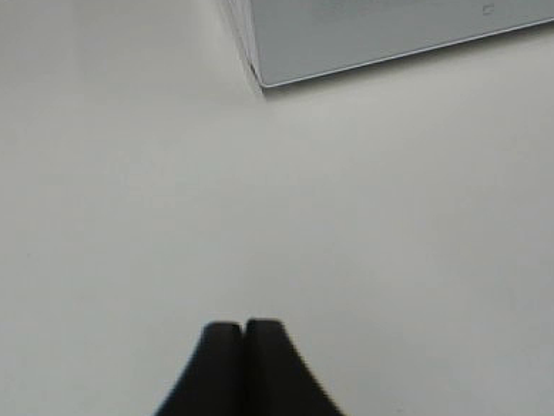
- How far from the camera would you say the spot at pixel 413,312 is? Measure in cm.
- ~41.5cm
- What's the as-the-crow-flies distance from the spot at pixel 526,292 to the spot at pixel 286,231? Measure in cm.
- ~14.8cm
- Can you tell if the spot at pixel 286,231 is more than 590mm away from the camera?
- no
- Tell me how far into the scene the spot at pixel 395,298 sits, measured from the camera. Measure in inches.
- ~16.6in
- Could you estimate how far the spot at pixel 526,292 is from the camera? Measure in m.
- ~0.417m
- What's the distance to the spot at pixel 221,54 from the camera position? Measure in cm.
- ~59.0cm
